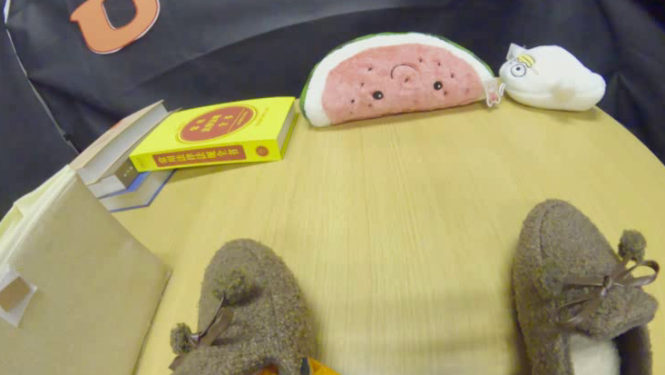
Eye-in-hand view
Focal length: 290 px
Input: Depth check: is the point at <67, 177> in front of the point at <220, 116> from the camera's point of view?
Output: Yes
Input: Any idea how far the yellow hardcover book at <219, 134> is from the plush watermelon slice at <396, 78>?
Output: 0.276m
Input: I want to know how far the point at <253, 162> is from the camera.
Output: 0.438m
